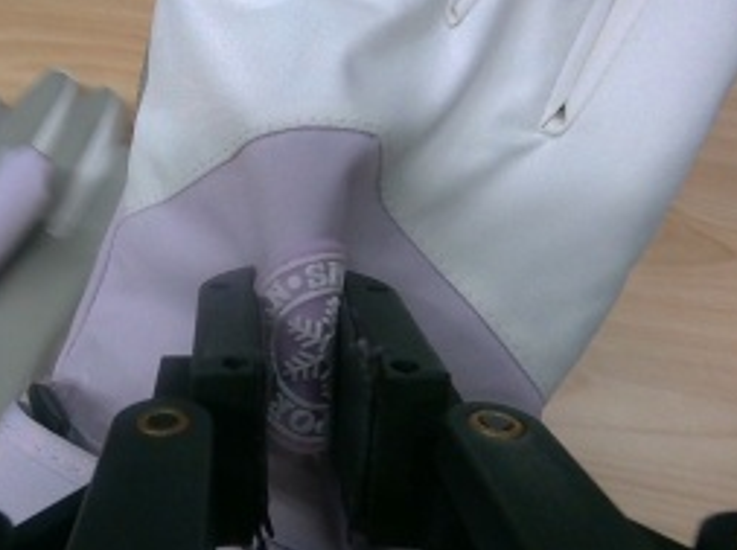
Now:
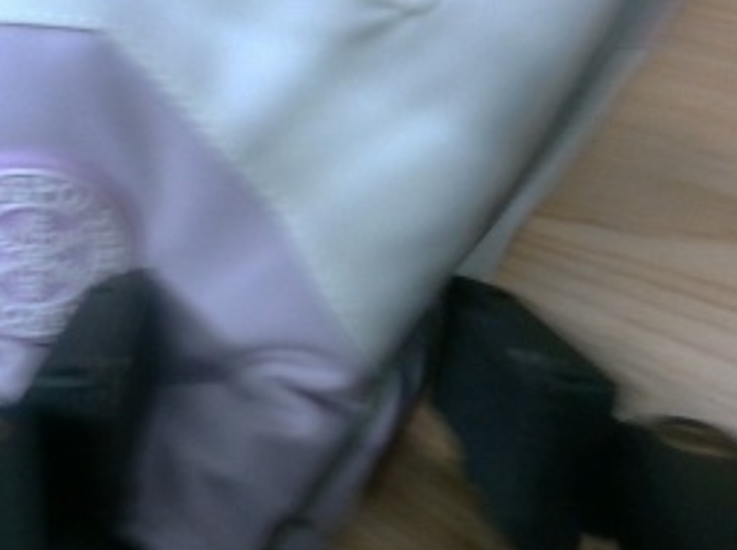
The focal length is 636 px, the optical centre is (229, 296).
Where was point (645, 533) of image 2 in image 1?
on the gripper
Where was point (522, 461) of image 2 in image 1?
on the gripper
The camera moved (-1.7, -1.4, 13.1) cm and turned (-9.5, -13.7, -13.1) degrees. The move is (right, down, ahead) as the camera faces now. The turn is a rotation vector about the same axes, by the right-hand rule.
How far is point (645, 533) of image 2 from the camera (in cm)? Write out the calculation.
Match in image 1: it moves with the camera, so can't triangulate
Depth ≈ 6.0 cm
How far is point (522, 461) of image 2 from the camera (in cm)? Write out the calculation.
Match in image 1: it moves with the camera, so can't triangulate
Depth ≈ 7.0 cm
